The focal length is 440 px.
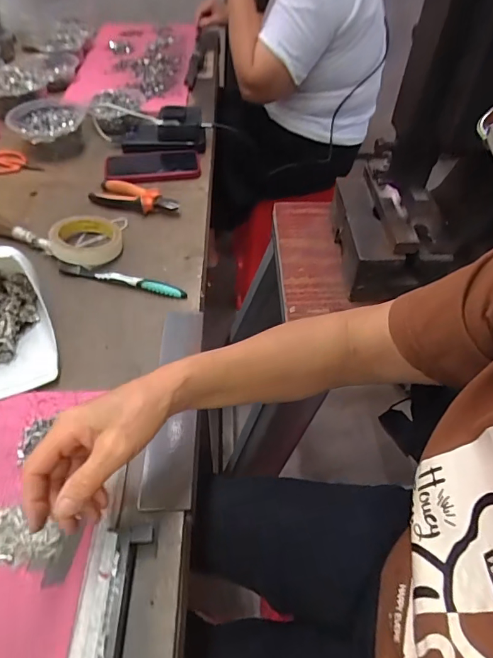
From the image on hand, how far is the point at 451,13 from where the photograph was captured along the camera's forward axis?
0.44 meters

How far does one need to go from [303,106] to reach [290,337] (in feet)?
2.73

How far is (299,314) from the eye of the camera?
633mm

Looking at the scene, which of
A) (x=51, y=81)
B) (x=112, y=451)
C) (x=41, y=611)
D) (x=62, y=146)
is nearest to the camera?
(x=112, y=451)

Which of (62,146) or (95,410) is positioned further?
(62,146)

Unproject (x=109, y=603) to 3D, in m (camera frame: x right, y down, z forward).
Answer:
(-0.106, 0.211, 0.340)

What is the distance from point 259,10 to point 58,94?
606mm

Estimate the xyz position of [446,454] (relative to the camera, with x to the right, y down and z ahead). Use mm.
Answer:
(151, 95, 335)

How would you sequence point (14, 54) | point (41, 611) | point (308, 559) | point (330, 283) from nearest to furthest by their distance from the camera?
1. point (41, 611)
2. point (308, 559)
3. point (330, 283)
4. point (14, 54)

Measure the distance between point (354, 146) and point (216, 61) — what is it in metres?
0.44

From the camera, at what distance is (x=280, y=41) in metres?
0.93

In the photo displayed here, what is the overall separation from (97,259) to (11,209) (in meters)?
0.20

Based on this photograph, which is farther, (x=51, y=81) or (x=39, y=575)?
(x=51, y=81)

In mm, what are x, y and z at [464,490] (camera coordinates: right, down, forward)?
(154, 114, 313)

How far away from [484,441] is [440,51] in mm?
405

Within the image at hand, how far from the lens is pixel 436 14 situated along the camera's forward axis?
480 mm

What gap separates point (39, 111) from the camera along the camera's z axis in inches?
32.82

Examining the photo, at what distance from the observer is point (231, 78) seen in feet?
4.36

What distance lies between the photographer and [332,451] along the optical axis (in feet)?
3.89

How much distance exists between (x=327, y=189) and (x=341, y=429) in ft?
2.16

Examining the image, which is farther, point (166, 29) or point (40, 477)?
point (166, 29)

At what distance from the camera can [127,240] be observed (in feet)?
2.20

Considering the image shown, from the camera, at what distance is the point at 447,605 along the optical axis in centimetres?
29.5
